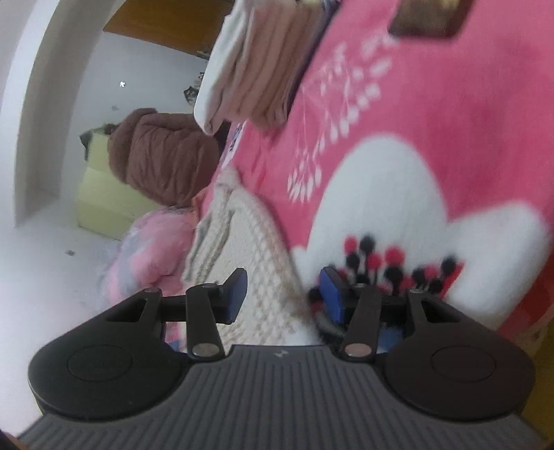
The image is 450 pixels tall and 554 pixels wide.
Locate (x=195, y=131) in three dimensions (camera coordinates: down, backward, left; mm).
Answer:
(-417, -1175, 427)

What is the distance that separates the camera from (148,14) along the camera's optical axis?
158.1cm

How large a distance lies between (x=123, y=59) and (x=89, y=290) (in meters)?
2.225

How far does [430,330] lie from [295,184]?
20.7 cm

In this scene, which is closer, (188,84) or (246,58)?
(246,58)

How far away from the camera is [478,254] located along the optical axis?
3.15 inches

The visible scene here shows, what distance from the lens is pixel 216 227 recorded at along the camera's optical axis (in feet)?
1.542

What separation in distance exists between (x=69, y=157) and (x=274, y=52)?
3.052 meters

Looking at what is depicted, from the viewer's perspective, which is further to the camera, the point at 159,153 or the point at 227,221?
the point at 159,153

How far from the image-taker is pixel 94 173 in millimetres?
1962

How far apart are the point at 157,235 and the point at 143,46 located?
82.44 inches

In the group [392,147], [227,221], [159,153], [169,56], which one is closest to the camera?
[392,147]

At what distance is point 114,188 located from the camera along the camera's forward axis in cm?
207.6

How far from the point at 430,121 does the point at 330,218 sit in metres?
0.090

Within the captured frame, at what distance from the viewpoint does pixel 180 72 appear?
2087mm

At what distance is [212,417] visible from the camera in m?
0.034

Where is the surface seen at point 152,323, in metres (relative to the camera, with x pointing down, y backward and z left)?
(0.032, -0.066, 0.039)

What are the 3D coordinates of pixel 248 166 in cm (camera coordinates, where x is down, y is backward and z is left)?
(-10.2, -52.2, 7.0)

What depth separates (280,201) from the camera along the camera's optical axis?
28.1 cm

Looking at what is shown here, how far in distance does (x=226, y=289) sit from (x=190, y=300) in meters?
0.018

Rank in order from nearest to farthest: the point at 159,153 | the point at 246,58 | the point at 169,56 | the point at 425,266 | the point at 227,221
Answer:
the point at 425,266, the point at 246,58, the point at 227,221, the point at 159,153, the point at 169,56

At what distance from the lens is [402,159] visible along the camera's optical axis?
0.127 m
